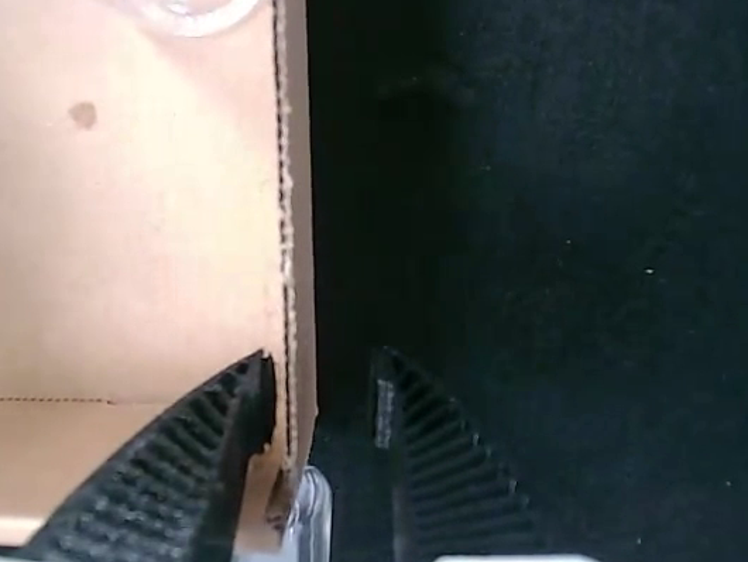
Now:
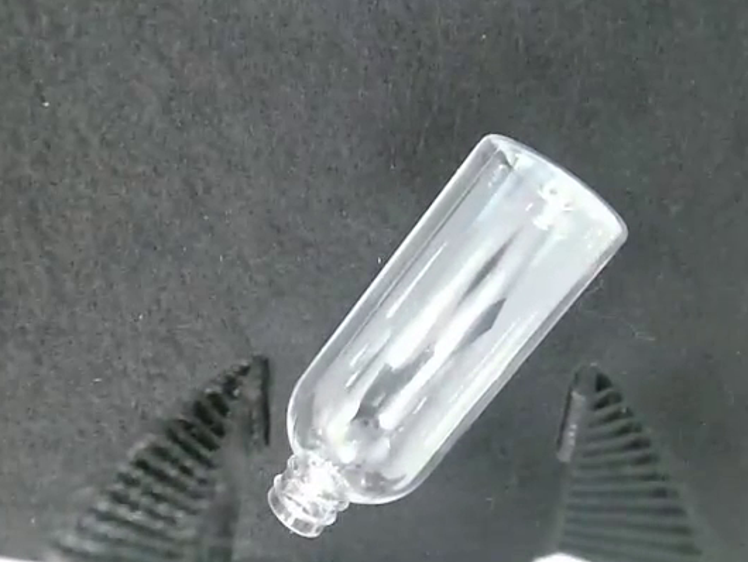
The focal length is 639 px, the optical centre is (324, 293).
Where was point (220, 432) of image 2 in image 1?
on the gripper
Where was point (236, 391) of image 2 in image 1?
on the gripper
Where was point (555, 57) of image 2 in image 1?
out of view
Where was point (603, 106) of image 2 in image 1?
out of view
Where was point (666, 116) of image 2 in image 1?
out of view
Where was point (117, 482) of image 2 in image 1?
on the gripper
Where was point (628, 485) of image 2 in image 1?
on the gripper
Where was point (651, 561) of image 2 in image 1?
on the gripper
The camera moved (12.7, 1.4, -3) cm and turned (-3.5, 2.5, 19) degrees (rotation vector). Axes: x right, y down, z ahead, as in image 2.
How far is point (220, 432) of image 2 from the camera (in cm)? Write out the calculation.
In image 1: it moves with the camera, so can't triangulate
Depth ~ 10.9 cm
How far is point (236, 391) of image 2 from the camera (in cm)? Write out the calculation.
In image 1: it moves with the camera, so can't triangulate
Depth ~ 11.9 cm
